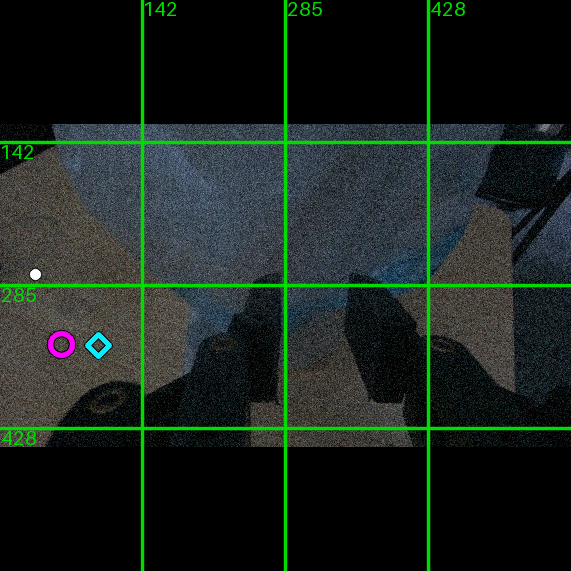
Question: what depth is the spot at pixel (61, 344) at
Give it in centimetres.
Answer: 29.8 cm

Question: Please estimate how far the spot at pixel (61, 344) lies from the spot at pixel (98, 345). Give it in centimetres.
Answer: 4.1 cm

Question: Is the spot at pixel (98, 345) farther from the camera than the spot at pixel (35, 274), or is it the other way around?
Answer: the spot at pixel (98, 345)

